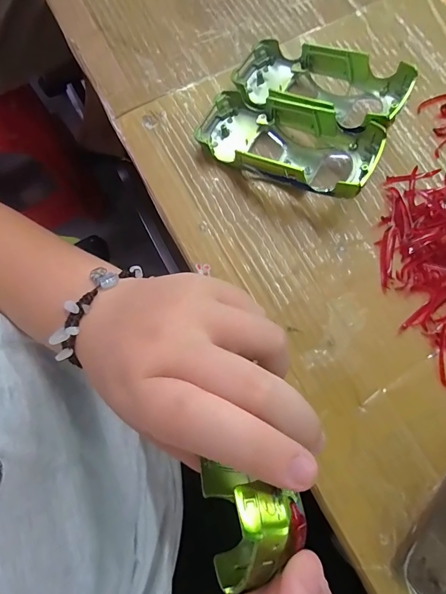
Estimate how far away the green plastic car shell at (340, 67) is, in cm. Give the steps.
Edges: (233, 71), (407, 99)
Actual size ≈ 13.4 cm
Size in pixels = √((407 − 233)² + (99 − 71)²) = 176 px
Focal length ≈ 360 px
Distance from the camera = focal length × actual size ÷ size in pixels = 360 × 13.4 ÷ 176 = 27.4 cm
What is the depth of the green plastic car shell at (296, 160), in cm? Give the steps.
Edges: (208, 113), (376, 167)
Actual size ≈ 12.9 cm
Size in pixels = √((376 − 208)² + (167 − 113)²) = 176 px
Distance from the camera = focal length × actual size ÷ size in pixels = 360 × 12.9 ÷ 176 = 26.4 cm
